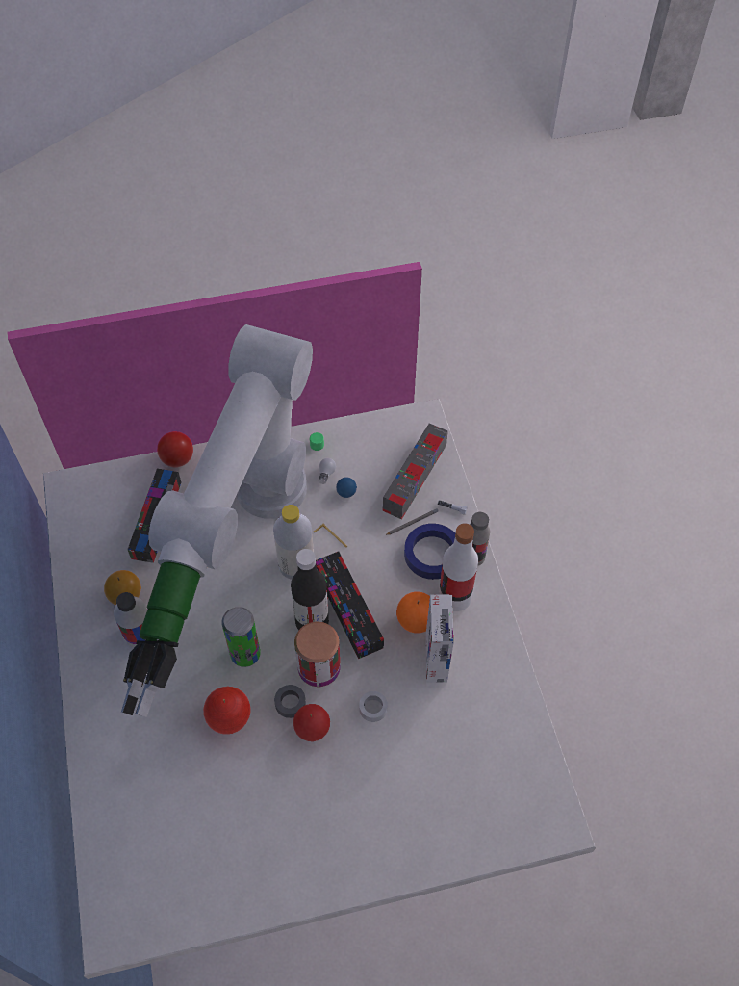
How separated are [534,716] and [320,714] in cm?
36.4

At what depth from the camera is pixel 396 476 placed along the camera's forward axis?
6.460ft

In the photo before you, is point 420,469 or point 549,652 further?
point 549,652

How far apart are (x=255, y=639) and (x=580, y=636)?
4.340 ft

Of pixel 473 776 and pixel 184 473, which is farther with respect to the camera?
pixel 184 473

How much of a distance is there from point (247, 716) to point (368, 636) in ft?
0.807

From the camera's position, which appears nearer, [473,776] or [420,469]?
[473,776]

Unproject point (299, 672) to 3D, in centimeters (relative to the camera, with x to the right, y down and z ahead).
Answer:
(-12.0, 30.7, 178.0)

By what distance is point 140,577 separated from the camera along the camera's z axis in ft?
6.251

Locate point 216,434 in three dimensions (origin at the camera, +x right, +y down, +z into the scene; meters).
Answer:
(-0.255, -0.097, 1.729)

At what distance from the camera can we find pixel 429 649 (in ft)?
5.607

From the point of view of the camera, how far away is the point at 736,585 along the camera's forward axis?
290.8 cm

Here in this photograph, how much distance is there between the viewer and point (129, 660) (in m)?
1.672

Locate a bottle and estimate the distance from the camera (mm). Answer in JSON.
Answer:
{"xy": [309, 591], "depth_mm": 1715}

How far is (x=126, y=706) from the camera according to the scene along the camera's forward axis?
1.632m

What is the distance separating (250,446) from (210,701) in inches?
16.75

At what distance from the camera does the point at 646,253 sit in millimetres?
3619

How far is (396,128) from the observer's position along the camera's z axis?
156.83 inches
